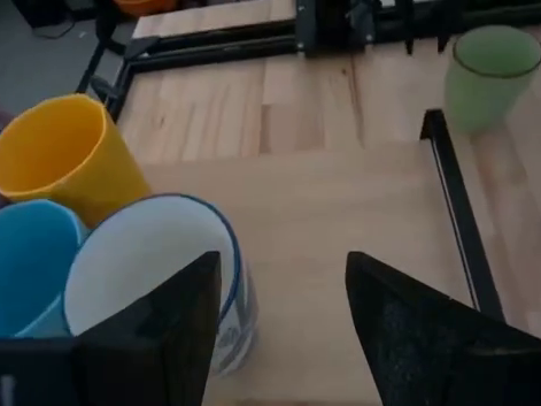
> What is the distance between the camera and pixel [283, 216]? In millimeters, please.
292 mm
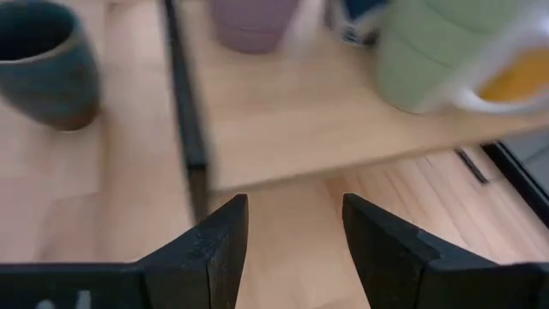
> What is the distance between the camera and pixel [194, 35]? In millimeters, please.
231 mm
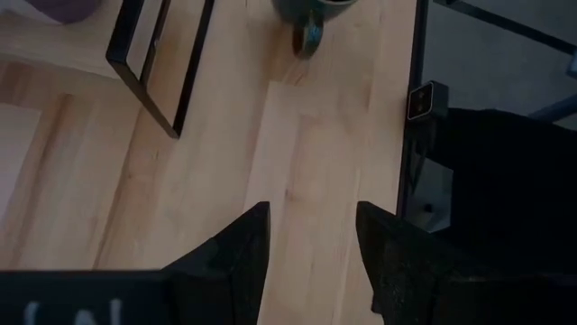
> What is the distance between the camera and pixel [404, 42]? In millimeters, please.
435 mm
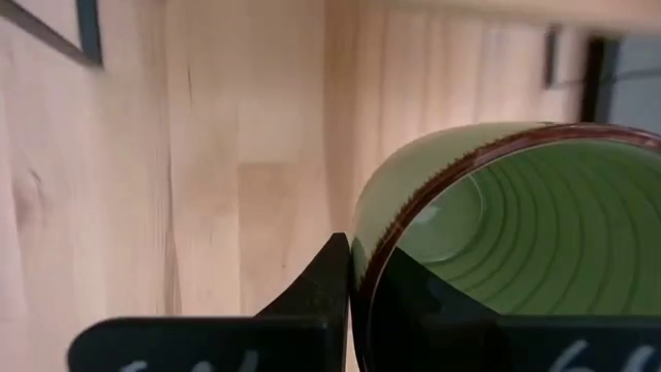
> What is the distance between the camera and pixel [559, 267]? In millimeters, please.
120 mm
